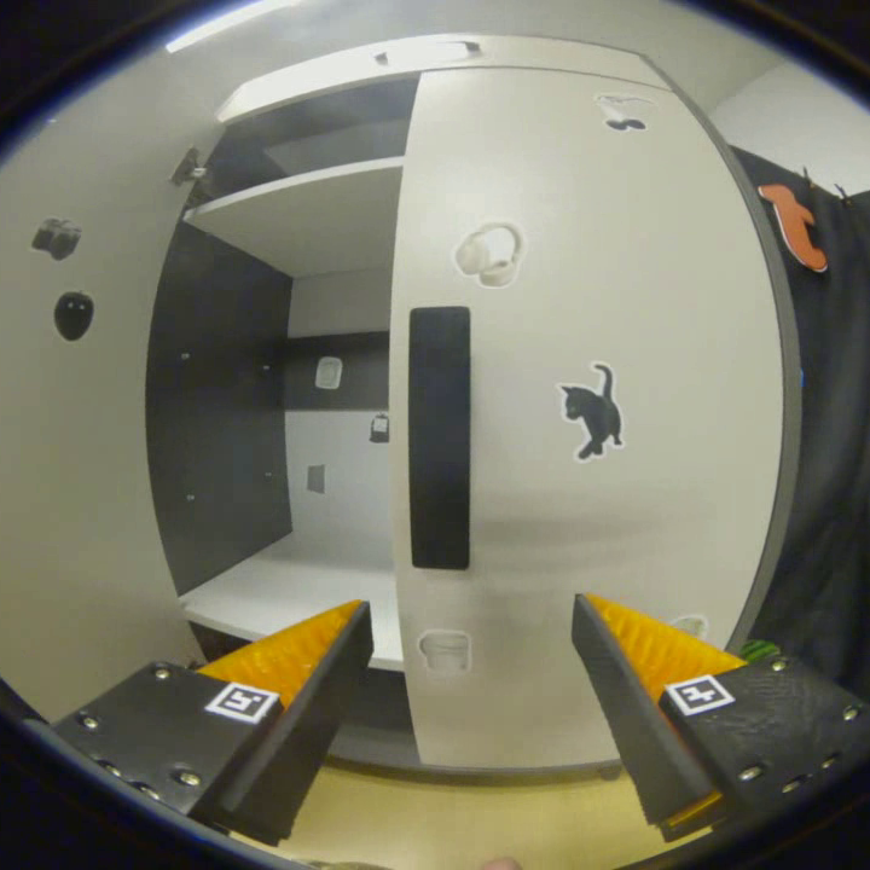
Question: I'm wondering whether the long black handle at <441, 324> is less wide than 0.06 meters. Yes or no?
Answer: yes

